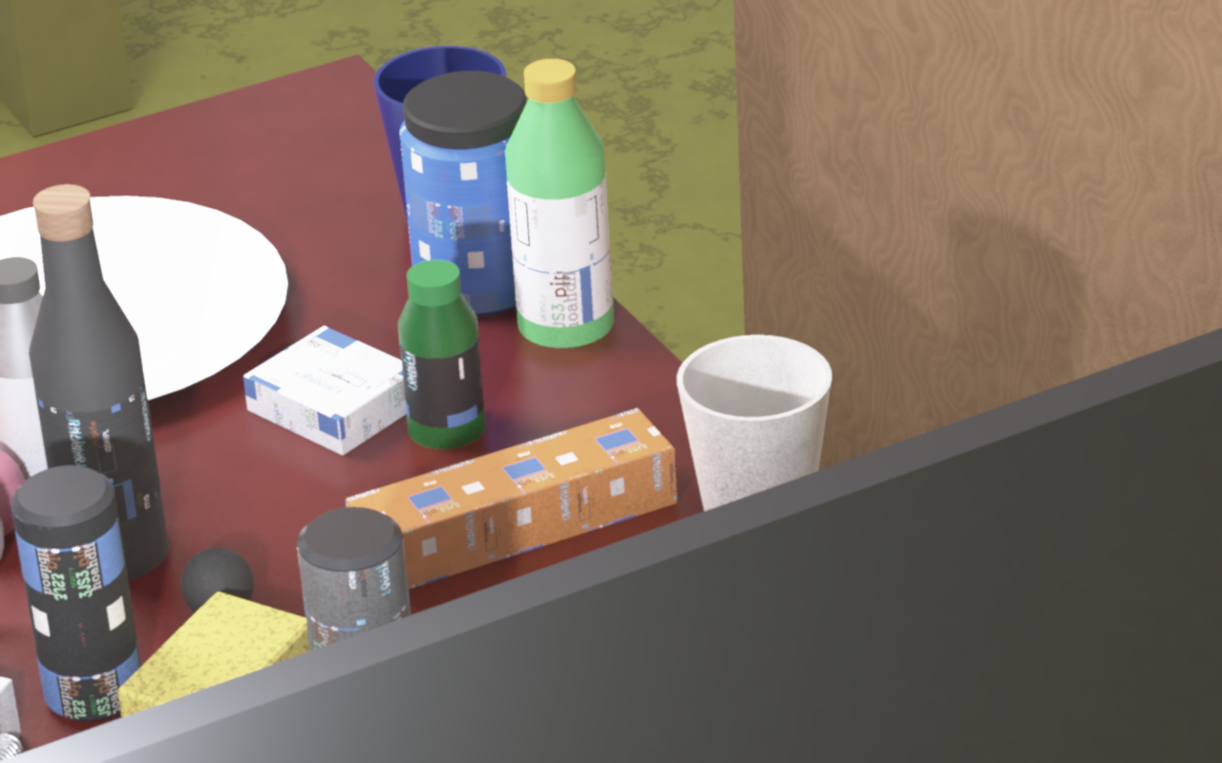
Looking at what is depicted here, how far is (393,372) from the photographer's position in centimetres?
214.4

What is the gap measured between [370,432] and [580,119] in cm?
22.2

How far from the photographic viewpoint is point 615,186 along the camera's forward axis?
3.603 m

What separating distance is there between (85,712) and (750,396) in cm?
41.4

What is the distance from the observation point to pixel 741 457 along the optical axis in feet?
6.505

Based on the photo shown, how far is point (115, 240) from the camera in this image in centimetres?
232.0

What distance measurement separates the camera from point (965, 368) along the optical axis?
2529mm

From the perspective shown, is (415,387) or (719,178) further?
(719,178)

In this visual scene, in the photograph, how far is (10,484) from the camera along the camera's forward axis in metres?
2.037

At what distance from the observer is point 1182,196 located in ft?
7.245

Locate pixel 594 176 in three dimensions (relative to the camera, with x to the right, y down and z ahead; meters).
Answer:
(-0.010, -0.121, 2.152)

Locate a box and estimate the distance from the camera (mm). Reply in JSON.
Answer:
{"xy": [328, 390], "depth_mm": 2131}

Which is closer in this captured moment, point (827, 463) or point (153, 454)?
point (153, 454)

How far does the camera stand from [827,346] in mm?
2718

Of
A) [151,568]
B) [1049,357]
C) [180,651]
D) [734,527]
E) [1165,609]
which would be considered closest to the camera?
[734,527]

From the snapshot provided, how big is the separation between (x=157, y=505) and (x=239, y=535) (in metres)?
0.058

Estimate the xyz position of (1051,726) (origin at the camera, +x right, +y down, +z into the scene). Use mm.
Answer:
(189, 148, 1556)

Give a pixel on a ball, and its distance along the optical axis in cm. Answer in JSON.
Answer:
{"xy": [216, 577], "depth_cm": 196.7}

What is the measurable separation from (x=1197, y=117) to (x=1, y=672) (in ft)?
2.544
